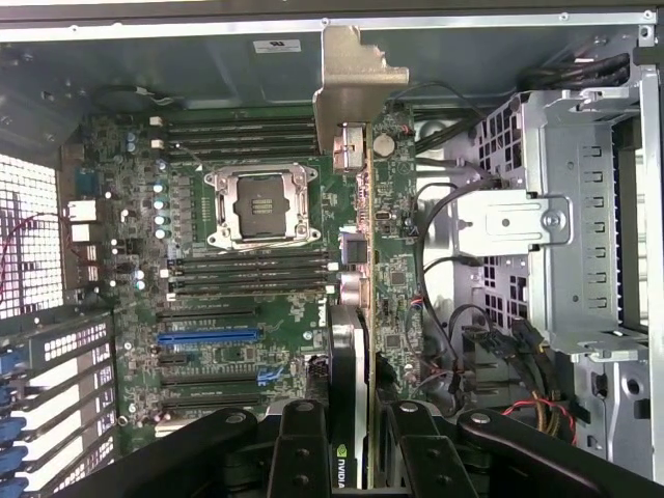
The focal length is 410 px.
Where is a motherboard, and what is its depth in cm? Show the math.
Pixel: (233, 236)
Opposite edges: (103, 286), (412, 257)
Span in pixels = sqrt((412 - 103)^2 + (286 - 257)^2) = 310 px
Physical span: about 28.4 cm
Distance = focal length * physical span / span in pixels = 410 * 28.4 / 310 = 37.6 cm
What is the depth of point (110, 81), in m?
0.304
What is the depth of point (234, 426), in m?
0.096
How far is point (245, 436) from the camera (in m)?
0.095
